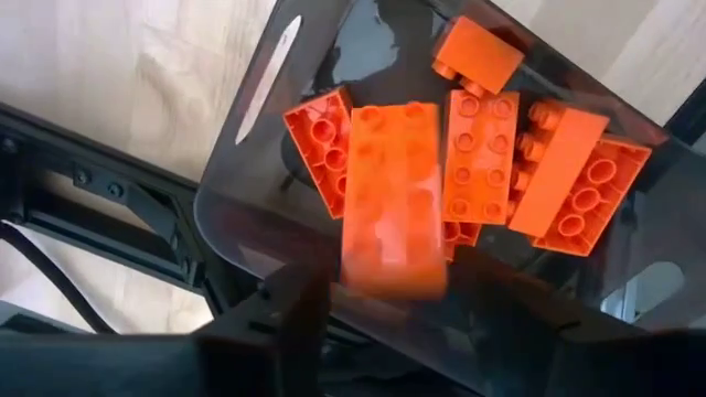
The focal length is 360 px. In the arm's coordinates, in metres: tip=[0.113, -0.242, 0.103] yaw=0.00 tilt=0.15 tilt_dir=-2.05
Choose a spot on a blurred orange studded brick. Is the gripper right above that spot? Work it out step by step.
Blurred orange studded brick: pixel (394, 199)
Going straight down, the gripper lands at: (388, 264)
Offset right in the image ≈ 0.001 m
Offset up in the image ≈ 0.019 m
Image right, in the arm's axes = (cos(yaw), sin(yaw)) = (cos(0.00), sin(0.00)) = (1.000, 0.000)
Image up, in the arm's axes = (-sin(yaw), cos(yaw)) = (0.000, 1.000)
Move = offset right × image right + offset up × image up = 0.001 × (1.000, 0.000) + 0.019 × (0.000, 1.000) = (0.001, 0.019) m
Goal = tip + move = (0.113, -0.242) + (0.001, 0.019) = (0.114, -0.223) m
Length of the move = √(0.001² + 0.019²) = 0.019 m
Lined up (within 0.02 m)? 0.019 < 0.02, so yes
